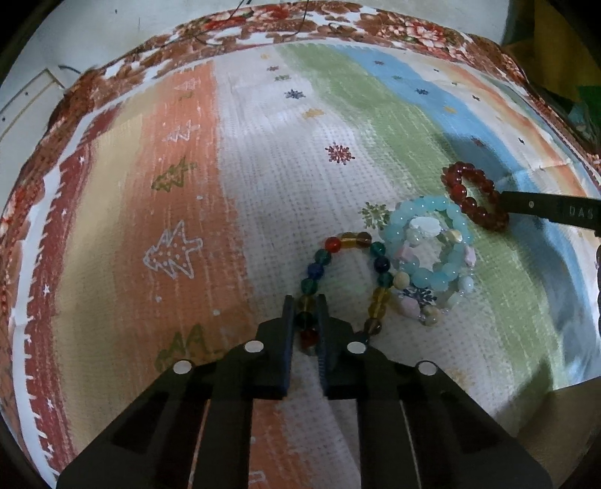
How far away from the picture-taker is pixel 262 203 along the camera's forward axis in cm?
14.3

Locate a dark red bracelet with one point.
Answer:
[473,205]

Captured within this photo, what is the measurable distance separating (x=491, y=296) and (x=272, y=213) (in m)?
0.16

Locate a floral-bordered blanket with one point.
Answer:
(282,18)

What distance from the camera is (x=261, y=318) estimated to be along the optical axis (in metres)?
0.11

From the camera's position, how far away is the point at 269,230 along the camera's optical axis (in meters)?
0.14

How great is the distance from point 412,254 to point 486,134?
0.827 feet

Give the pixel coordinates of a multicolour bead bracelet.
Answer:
(331, 245)

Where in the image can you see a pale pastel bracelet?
(409, 307)

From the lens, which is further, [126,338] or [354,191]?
[354,191]

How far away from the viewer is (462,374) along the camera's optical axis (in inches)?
3.68

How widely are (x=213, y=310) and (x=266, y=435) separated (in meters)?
0.07

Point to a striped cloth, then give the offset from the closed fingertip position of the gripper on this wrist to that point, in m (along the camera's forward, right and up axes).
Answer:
(262, 187), offset (0.018, -0.027, 0.075)

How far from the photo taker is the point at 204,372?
0.07 m

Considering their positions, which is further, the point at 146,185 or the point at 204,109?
the point at 204,109

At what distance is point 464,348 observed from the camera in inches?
3.96

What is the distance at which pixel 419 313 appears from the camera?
0.364ft

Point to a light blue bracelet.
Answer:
(456, 222)

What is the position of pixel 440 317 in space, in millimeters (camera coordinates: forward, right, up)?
(110, 76, -39)

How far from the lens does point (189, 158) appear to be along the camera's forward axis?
16.6cm

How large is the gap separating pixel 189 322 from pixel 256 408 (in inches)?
2.22

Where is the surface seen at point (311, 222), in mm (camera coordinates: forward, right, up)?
(138, 5, 16)

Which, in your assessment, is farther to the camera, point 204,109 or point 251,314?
point 204,109
